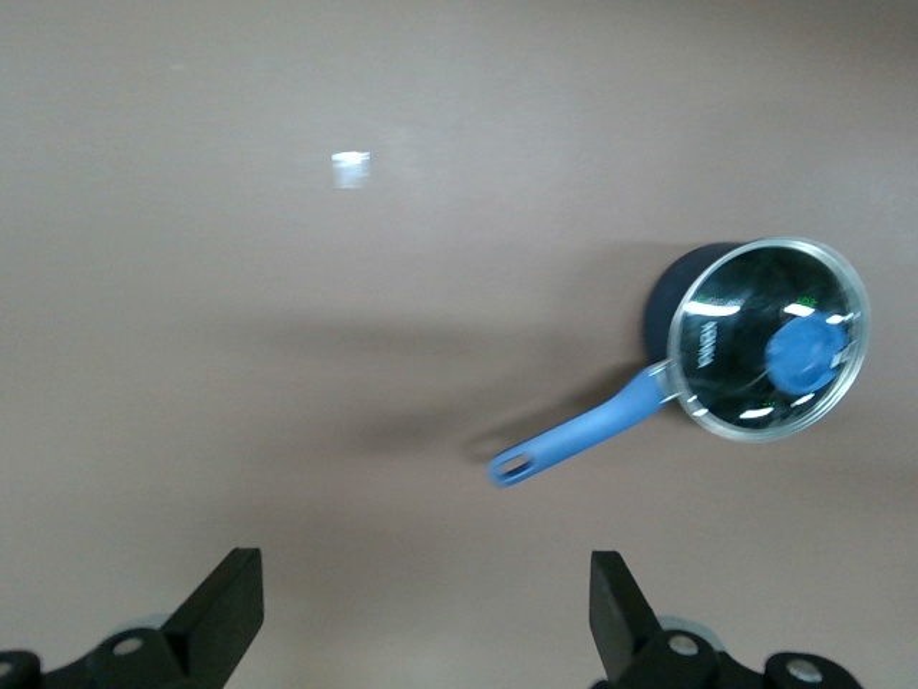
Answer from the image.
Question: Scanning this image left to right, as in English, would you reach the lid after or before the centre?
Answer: after

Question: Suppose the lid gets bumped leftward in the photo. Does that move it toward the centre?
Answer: yes

